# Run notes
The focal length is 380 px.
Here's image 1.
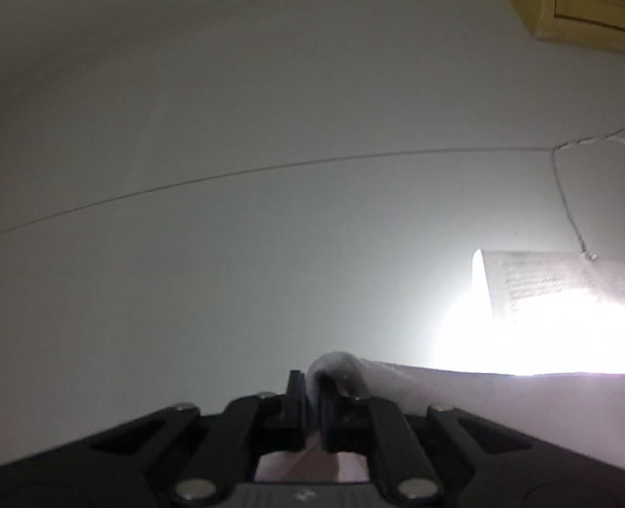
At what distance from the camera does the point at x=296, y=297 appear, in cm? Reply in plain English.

The camera sees the point at x=296, y=297 at a depth of 59.5 centimetres.

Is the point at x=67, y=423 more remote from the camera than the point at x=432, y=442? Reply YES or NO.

YES.

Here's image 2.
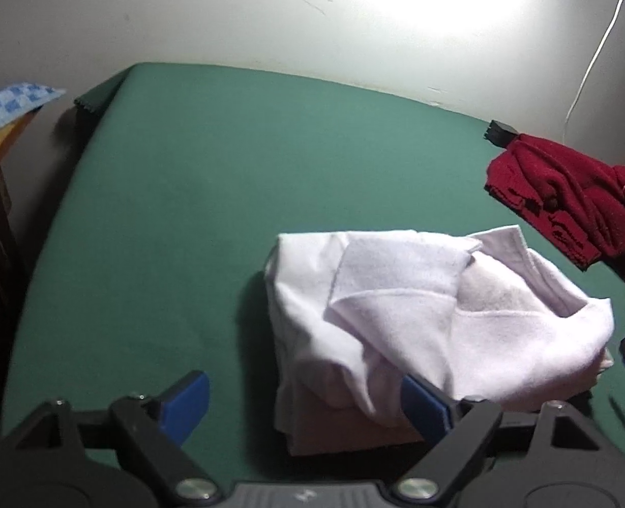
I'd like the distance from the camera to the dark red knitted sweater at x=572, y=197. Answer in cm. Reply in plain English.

The z-distance from the camera to the dark red knitted sweater at x=572, y=197 is 47.3 centimetres.

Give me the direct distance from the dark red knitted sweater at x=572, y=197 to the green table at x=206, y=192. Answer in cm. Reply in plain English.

The Euclidean distance from the dark red knitted sweater at x=572, y=197 to the green table at x=206, y=192 measures 51.1 centimetres.

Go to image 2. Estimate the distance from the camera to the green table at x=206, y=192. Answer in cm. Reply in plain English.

The estimated depth of the green table at x=206, y=192 from the camera is 30.4 centimetres.

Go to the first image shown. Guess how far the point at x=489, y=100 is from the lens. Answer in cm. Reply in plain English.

The depth of the point at x=489, y=100 is 66.0 centimetres.

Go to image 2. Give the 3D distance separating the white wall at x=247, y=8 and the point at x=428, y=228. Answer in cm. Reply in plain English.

The actual distance between the white wall at x=247, y=8 and the point at x=428, y=228 is close to 44.4 centimetres.

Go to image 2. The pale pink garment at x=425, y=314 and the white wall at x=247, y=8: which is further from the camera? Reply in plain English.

Between the pale pink garment at x=425, y=314 and the white wall at x=247, y=8, the more distant from the lens is the white wall.

